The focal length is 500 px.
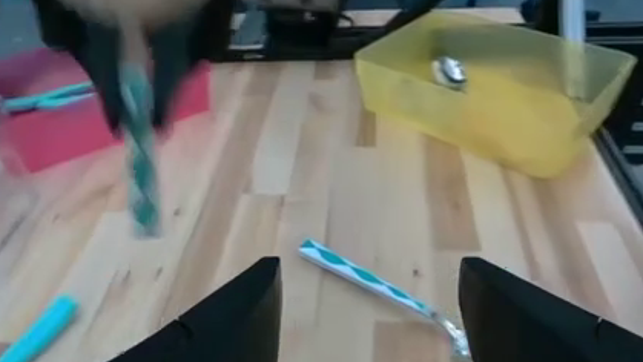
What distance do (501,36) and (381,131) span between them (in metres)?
0.212

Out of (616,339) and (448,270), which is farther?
(448,270)

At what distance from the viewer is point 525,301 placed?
0.081m

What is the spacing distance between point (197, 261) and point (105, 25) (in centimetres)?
28.3

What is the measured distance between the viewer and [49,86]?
26.46 inches

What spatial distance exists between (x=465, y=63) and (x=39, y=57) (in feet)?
1.852

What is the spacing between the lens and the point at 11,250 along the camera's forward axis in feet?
1.464

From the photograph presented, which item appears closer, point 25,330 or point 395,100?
point 25,330

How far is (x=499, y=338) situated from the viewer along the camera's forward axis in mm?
85

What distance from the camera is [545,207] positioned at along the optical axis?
451mm

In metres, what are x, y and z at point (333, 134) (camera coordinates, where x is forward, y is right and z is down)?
(0.566, 0.014, -0.053)

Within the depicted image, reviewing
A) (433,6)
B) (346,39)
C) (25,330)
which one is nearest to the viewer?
(25,330)

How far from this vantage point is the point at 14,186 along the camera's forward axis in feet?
1.712

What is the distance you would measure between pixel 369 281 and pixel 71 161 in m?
0.368

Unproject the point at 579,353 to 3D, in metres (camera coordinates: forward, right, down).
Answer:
(0.063, 0.033, 0.022)

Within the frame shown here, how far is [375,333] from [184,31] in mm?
259

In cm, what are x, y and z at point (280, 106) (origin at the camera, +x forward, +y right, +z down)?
(61.9, -5.1, -9.2)

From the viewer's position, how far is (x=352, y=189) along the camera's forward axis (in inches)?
19.23

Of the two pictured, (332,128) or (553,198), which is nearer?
(553,198)

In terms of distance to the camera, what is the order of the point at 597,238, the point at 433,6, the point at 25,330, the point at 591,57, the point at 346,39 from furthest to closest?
1. the point at 346,39
2. the point at 433,6
3. the point at 591,57
4. the point at 597,238
5. the point at 25,330

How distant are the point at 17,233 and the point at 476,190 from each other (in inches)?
17.15

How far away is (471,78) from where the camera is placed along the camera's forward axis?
25.10 inches

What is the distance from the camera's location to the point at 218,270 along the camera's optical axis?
16.34 inches
